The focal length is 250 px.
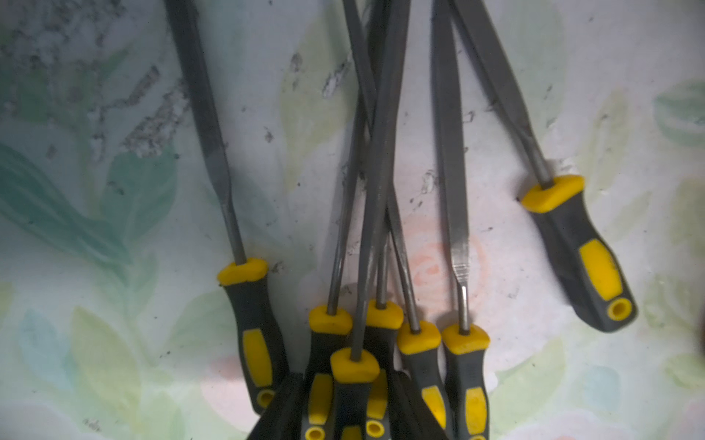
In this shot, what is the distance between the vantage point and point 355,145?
0.268 ft

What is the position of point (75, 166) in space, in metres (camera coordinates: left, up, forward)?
(0.087, 0.020, 0.080)

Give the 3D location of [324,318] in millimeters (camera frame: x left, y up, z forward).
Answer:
(8, -31, 94)

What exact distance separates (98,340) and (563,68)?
0.192 meters

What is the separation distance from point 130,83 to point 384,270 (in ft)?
0.322

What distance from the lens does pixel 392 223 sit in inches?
3.46

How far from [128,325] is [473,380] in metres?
0.140

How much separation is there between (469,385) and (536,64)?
111 mm

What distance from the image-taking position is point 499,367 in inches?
4.42

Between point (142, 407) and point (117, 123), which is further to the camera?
point (142, 407)

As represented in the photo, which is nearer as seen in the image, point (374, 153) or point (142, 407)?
point (374, 153)

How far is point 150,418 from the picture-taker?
111 mm

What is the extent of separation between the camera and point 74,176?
0.265 feet

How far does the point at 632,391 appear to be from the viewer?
120 millimetres

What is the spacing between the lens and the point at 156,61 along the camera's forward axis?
0.073 m

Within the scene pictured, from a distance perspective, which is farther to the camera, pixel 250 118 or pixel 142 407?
pixel 142 407

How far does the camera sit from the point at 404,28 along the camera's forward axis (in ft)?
0.242
